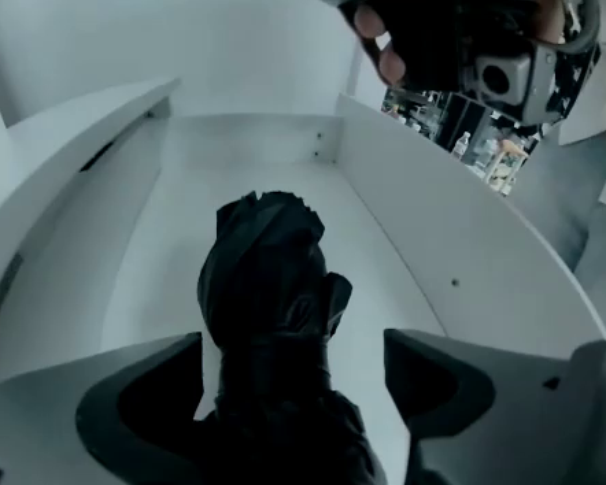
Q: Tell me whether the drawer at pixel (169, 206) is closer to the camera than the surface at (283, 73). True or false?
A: true
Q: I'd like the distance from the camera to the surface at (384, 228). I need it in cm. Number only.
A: 24.5
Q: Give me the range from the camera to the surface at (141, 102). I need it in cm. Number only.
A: 12.8
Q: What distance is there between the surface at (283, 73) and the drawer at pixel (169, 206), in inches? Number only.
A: 15.3
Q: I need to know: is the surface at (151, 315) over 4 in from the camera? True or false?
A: true
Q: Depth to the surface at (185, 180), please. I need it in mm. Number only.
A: 265
